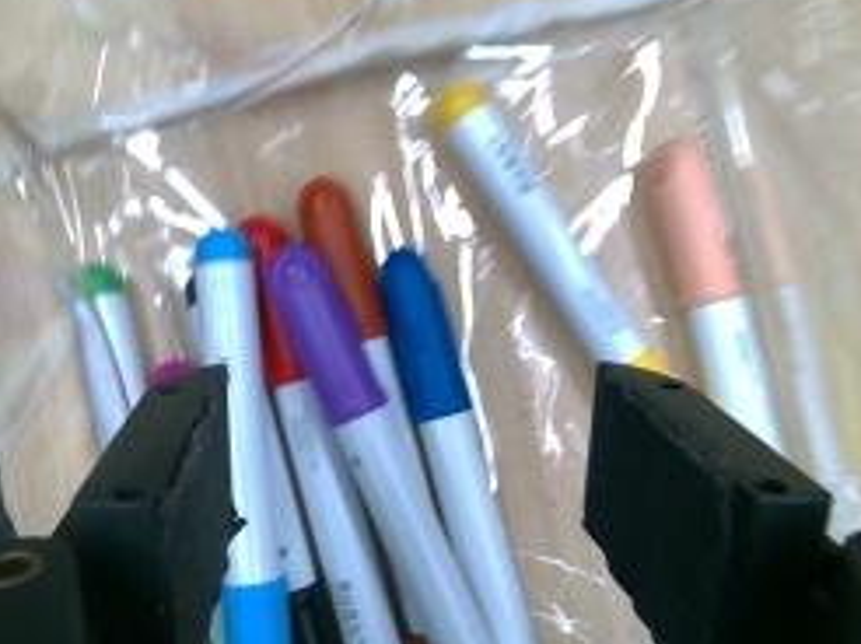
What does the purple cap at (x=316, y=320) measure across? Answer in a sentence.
It's about 17 millimetres across.
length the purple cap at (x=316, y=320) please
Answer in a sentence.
My estimate is 47 millimetres.
